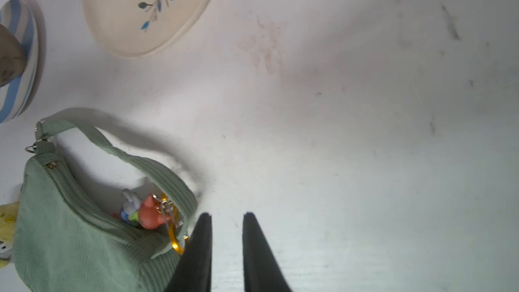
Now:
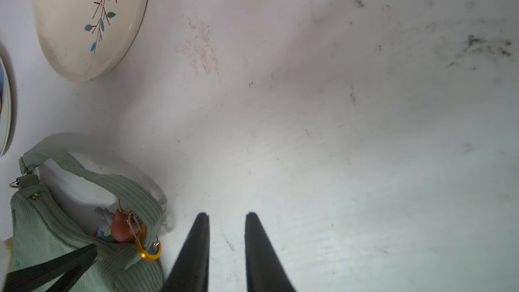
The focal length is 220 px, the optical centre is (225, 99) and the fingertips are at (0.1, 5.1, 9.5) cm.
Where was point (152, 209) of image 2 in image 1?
[189, 201]
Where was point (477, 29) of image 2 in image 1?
out of view
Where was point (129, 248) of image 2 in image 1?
[153, 236]
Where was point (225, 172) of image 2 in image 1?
[273, 177]
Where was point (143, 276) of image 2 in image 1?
[168, 268]
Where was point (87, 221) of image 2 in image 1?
[105, 200]
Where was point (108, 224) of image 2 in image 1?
[135, 207]
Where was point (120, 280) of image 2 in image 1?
[146, 269]
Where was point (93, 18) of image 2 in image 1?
out of view
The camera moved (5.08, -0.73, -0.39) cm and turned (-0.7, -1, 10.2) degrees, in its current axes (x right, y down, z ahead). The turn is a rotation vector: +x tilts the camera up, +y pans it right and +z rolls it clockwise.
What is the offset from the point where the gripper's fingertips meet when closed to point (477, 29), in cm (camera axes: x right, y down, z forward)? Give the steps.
Same point in image 1: out of view, so can't triangulate
Depth by eye ≈ 11.0 cm
Right of the camera ≈ 12.7 cm
Down from the camera ≈ -3.3 cm
Offset = (right, down, depth) − fingertips = (12.7, -3.3, 11.0) − (0.1, 5.1, 9.5) = (12.6, -8.4, 1.5) cm
Between the fingers? no
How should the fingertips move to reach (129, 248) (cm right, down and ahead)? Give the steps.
Same point in image 1: (153, 236)
Lens distortion: small
Without the rotation = (153, 236) rotated by (0.7, 1, -10.2) degrees = (183, 242)
Parallax in x = 183 − 129 = 54 px
Pixels from centre = 183 − 225 = -42 px
Depth = (focal length × move right − pixels from centre × move ahead) ÷ parallax = (220 × 5.08 − (-42) × (-0.39)) ÷ 54 = (1117.6 − 16.38) ÷ 54 = 1101.22 ÷ 54 = 20.4 cm
Right of the camera ≈ -9.0 cm
Down from the camera ≈ 12.9 cm
Offset = (right, down, depth) − fingertips = (-9.0, 12.9, 20.4) − (0.1, 5.1, 9.5) = (-9.1, 7.8, 10.9) cm
Between the fingers? no
